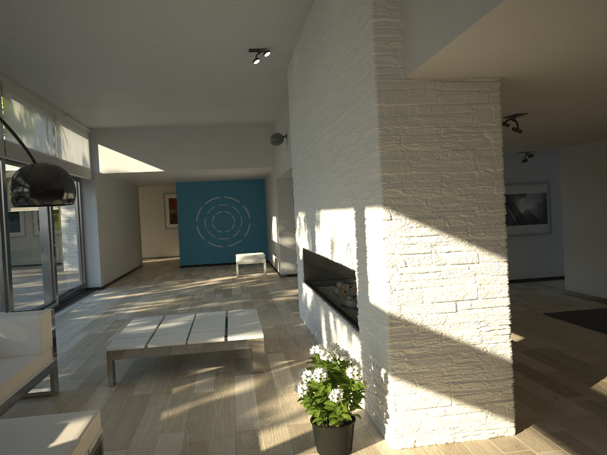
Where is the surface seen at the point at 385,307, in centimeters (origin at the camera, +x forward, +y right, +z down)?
(277, 43, 46)

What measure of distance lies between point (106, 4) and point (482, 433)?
4.15 m

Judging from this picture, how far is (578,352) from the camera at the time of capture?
4345 millimetres

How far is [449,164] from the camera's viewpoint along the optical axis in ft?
9.19

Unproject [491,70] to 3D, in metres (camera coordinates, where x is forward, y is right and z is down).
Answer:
(2.69, 0.96, -0.77)

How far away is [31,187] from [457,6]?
6.38 feet

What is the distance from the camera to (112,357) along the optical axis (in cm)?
407

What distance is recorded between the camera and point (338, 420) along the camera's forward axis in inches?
106

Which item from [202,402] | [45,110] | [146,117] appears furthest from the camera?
[146,117]

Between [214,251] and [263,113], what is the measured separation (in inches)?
212

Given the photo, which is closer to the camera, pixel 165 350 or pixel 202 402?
pixel 202 402

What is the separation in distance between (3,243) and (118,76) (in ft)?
7.82

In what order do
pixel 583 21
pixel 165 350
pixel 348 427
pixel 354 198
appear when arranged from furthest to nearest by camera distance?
pixel 165 350 > pixel 354 198 > pixel 348 427 > pixel 583 21

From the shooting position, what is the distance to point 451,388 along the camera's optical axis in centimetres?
282

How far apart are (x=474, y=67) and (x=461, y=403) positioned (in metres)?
1.76

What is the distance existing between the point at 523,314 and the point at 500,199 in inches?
141

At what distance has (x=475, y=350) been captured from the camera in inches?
112

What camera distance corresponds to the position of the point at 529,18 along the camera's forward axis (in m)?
1.95

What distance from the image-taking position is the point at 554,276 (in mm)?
8301

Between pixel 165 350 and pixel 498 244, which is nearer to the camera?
pixel 498 244

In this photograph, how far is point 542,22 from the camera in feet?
6.57

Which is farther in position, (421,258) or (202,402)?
(202,402)

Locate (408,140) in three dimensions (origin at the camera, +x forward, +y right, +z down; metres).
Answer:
(2.77, 0.55, -0.42)
